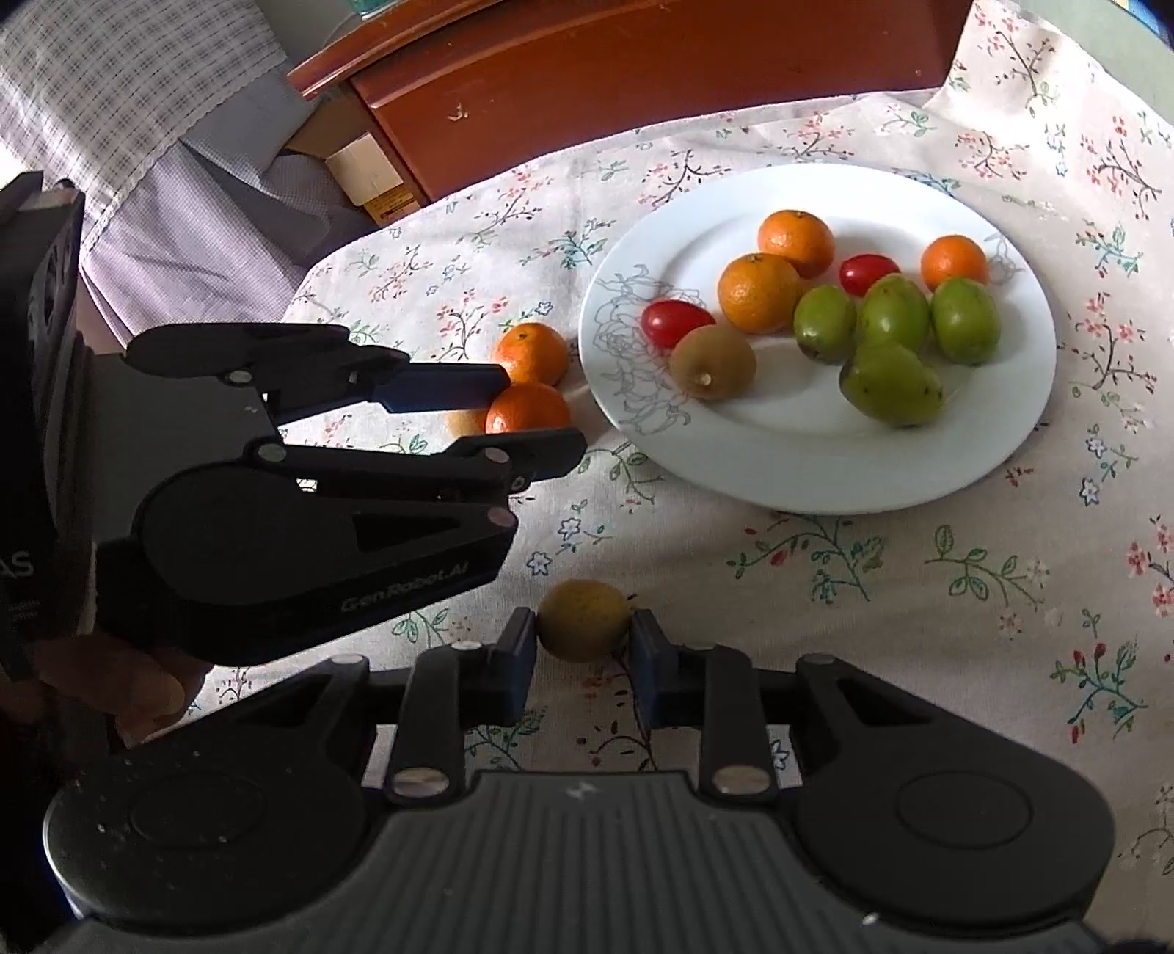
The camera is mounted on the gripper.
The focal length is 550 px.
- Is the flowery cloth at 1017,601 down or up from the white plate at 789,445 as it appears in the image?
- down
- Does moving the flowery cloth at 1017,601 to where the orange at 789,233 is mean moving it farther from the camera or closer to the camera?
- farther
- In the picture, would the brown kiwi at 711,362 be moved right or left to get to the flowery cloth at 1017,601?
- right
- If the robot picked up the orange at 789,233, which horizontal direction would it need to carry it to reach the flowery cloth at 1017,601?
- right
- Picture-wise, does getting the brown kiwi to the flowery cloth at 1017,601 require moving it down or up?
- down
